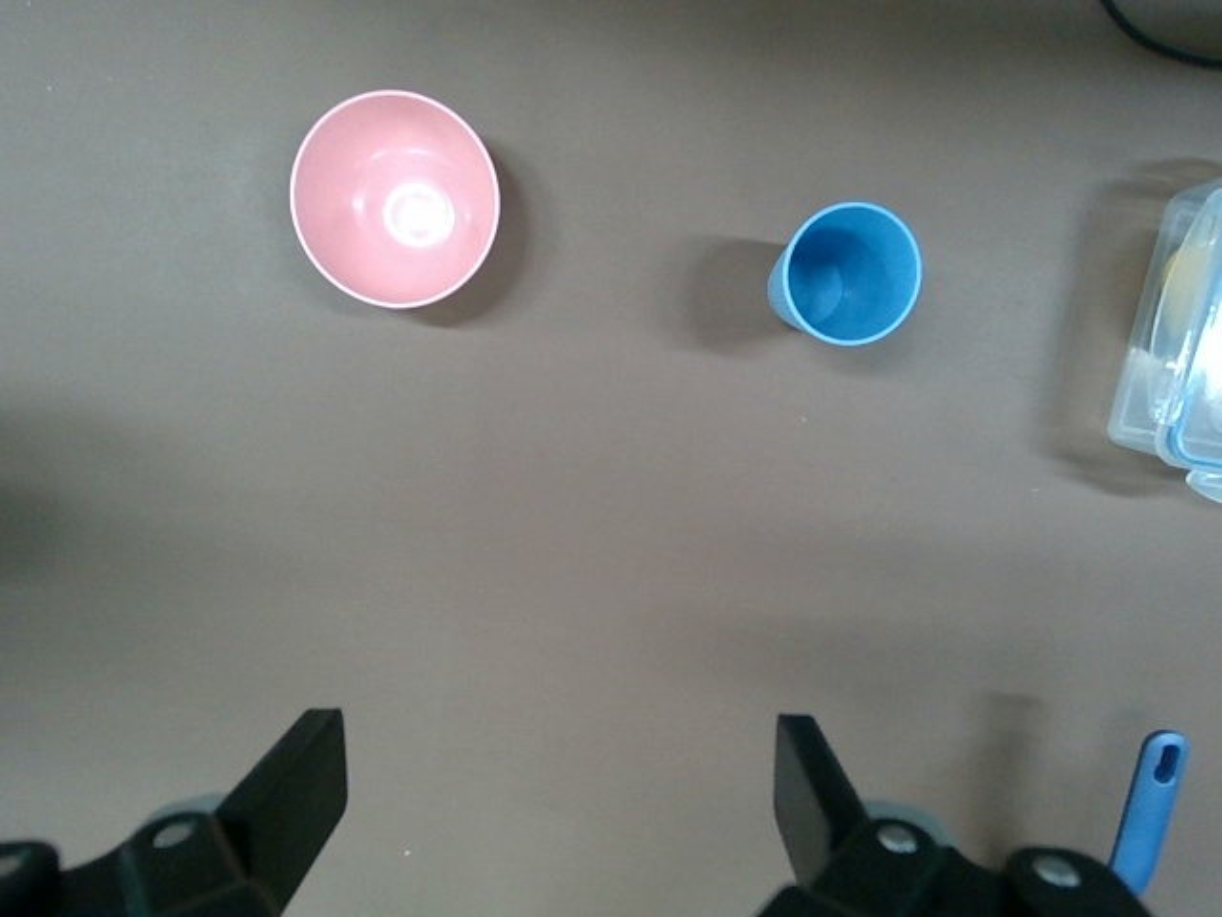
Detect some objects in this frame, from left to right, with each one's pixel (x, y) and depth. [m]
1. pink bowl: [396, 199], 0.517 m
2. blue cup: [852, 272], 0.520 m
3. blue handled utensil: [1163, 757], 0.512 m
4. clear plastic container: [1167, 404], 0.502 m

